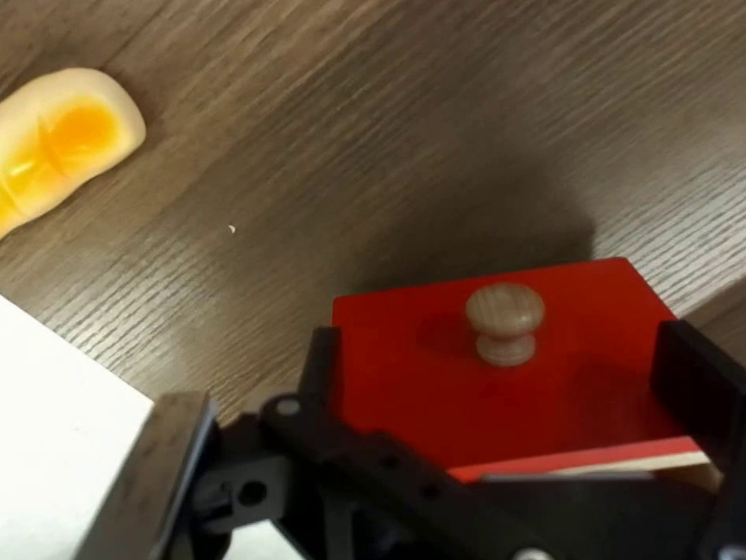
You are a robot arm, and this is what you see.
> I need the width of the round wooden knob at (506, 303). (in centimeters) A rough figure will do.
That'd be about 2 cm.
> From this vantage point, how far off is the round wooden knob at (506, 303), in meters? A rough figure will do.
Somewhere near 0.17 m.
